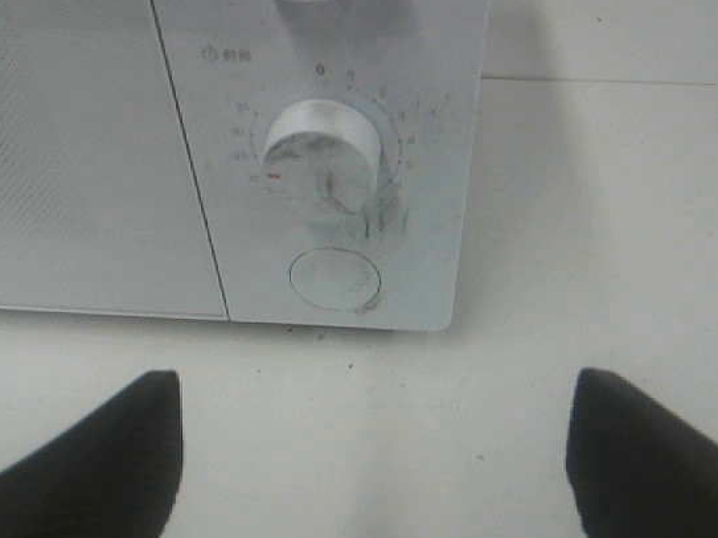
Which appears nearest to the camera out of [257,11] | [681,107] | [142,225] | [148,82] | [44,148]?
[257,11]

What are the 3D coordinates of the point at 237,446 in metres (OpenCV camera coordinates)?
(-0.047, 0.068, 0.260)

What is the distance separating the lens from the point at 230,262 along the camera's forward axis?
256mm

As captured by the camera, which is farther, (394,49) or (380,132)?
(380,132)

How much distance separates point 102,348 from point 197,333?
0.04 m

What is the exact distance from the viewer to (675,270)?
1.067 ft

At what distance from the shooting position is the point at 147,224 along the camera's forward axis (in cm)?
24.6

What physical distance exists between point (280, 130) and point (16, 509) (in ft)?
0.46

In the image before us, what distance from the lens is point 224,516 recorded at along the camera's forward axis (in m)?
0.24

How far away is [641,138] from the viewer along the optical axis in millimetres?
408

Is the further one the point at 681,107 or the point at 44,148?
the point at 681,107

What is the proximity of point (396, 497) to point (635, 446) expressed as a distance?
16.1cm

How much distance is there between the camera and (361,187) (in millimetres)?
202

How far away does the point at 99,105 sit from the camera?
0.21m

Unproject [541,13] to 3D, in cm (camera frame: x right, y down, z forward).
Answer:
(15.0, -21.0, 53.6)

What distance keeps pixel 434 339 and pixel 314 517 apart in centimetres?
9.4

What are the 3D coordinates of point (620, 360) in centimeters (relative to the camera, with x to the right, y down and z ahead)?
(11.3, 3.9, 28.6)

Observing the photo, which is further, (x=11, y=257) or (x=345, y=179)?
(x=11, y=257)

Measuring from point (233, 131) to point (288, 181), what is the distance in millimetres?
27

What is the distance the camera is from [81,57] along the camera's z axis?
200mm

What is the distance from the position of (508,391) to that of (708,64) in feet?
1.11

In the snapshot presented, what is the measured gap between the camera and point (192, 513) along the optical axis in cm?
24.2

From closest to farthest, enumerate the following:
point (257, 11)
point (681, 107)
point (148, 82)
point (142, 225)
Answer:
point (257, 11) < point (148, 82) < point (142, 225) < point (681, 107)
